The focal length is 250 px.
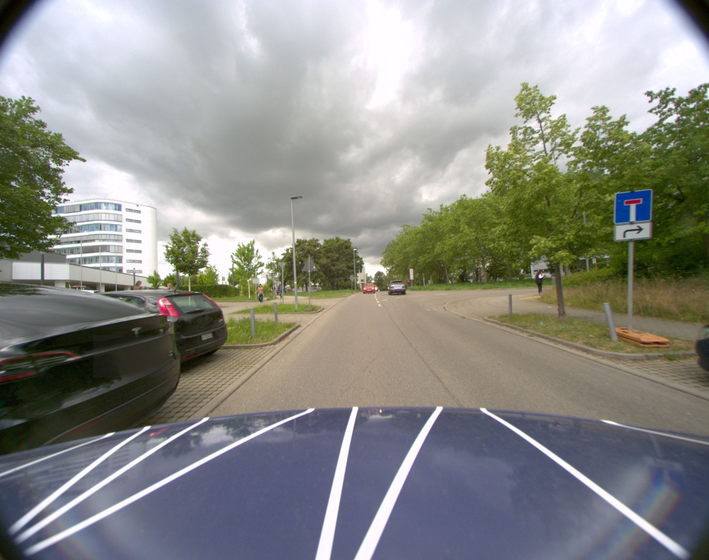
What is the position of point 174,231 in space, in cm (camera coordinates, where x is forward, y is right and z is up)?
(1575, -1148, 326)

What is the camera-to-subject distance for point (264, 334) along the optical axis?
298 inches

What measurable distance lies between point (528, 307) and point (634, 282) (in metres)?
3.55

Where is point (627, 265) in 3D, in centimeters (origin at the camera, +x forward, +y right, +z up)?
(974, 1062, 69)

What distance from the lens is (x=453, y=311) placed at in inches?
509

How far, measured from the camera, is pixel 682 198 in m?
7.25

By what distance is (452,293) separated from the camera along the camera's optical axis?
29.1 metres

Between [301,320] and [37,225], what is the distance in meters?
16.2

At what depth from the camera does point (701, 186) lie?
20.7 feet

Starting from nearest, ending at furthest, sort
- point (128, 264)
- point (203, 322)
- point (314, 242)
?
1. point (203, 322)
2. point (314, 242)
3. point (128, 264)

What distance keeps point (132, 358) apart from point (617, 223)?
7.85 metres

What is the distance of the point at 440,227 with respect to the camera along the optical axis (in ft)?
152

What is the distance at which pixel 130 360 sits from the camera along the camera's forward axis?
7.46ft

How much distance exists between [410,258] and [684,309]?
47.0 metres

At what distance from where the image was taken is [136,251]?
79.9 meters

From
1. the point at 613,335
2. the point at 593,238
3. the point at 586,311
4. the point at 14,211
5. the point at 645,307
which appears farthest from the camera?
the point at 14,211

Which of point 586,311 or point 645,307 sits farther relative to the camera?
point 586,311

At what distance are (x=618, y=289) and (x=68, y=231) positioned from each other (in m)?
28.7

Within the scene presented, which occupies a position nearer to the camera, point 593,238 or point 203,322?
point 203,322

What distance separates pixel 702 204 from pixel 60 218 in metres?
31.9

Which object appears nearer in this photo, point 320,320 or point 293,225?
point 320,320

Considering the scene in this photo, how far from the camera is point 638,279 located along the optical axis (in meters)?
9.39

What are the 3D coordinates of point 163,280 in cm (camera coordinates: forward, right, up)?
(5119, -3956, 48)
